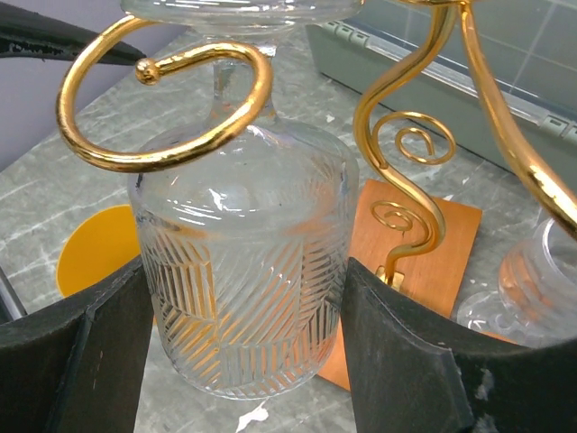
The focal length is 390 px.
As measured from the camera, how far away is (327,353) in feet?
0.442

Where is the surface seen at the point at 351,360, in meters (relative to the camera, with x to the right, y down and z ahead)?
(0.019, 0.043, 0.119)

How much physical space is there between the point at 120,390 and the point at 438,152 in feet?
1.453

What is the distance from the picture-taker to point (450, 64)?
376 mm

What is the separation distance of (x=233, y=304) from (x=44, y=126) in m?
0.623

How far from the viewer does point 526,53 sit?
32.6cm

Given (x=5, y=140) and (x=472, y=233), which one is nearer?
(x=472, y=233)

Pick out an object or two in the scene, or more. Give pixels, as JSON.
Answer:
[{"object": "clear ribbed wine glass", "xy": [245, 289]}]

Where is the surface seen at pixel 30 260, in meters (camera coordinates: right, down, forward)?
(-0.328, 0.056, 0.474)

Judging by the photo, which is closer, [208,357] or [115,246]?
[208,357]

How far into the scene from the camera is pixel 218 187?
9.5 cm

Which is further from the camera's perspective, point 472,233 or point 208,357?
point 472,233

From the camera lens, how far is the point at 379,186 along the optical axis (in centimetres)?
43.5

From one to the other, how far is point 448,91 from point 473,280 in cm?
18.7

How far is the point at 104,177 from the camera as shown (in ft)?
1.708

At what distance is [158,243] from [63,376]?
3.9 centimetres

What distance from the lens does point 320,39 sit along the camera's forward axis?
1.564 feet

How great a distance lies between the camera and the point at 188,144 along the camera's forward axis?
0.310 ft
